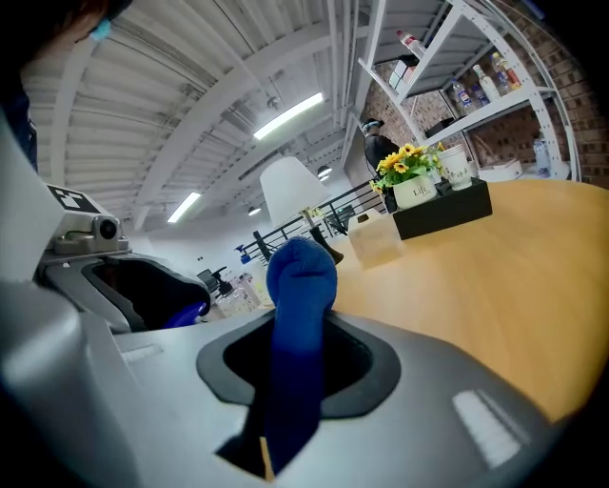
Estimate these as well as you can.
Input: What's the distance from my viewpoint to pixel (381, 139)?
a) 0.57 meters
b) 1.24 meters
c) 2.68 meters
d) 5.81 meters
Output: b
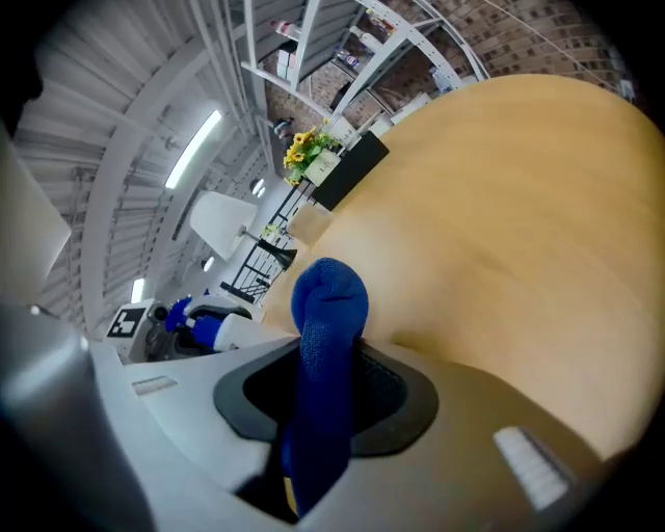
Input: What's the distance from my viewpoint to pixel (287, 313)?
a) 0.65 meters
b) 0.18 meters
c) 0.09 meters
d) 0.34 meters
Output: d
